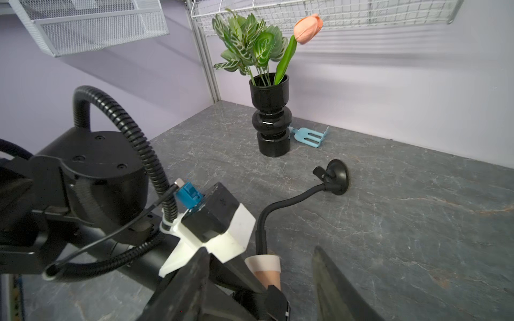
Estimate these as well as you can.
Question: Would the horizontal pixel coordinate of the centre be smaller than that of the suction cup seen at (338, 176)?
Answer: yes

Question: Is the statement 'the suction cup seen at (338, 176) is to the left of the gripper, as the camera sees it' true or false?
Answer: false

